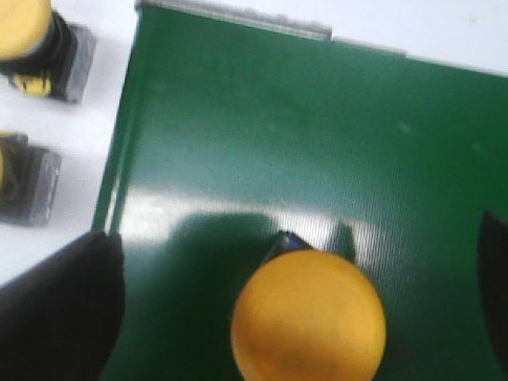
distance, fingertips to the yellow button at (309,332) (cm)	1
